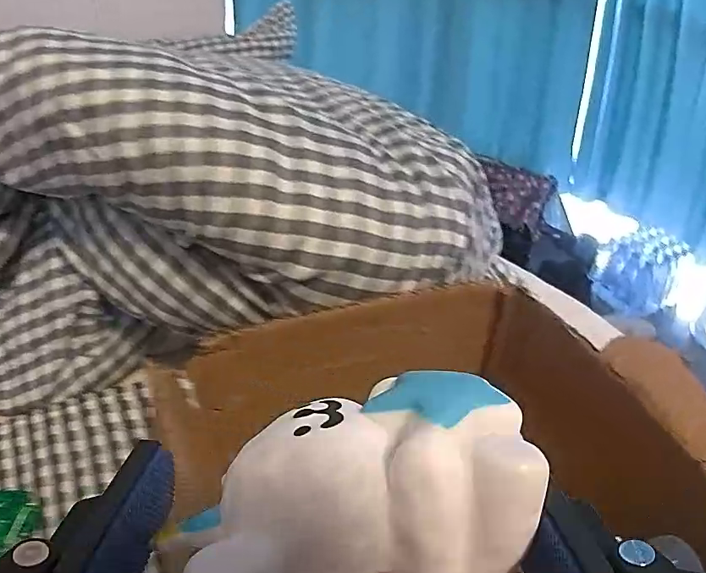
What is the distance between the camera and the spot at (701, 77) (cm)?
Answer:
160.0
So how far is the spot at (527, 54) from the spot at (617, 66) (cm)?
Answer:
46.6
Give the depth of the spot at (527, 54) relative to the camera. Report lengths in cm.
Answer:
181.8
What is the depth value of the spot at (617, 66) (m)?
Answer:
1.901
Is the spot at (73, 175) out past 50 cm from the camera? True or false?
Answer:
false
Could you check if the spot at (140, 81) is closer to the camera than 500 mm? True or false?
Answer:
true
